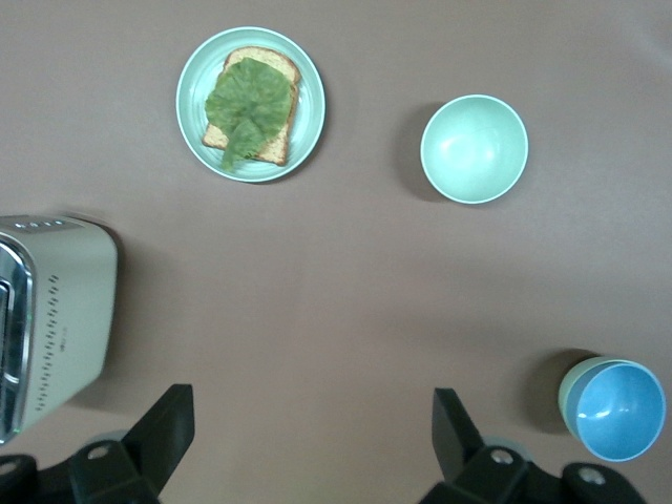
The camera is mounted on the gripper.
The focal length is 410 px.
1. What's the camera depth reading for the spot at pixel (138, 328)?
Approx. 0.614 metres
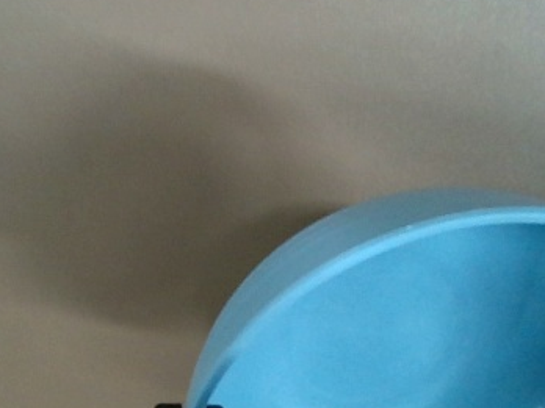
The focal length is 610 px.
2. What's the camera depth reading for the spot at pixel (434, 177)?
Approx. 0.295 metres
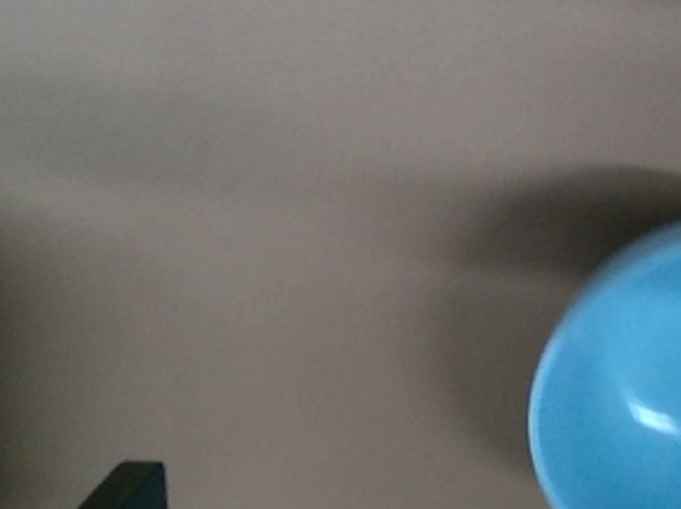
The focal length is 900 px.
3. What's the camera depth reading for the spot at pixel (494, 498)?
Approx. 0.363 metres
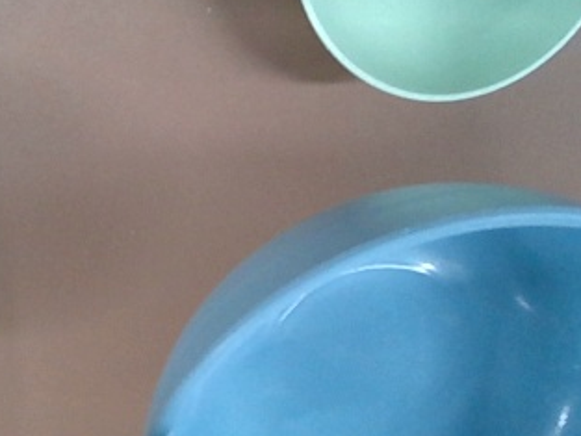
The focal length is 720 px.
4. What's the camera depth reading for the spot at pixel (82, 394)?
Approx. 0.400 metres
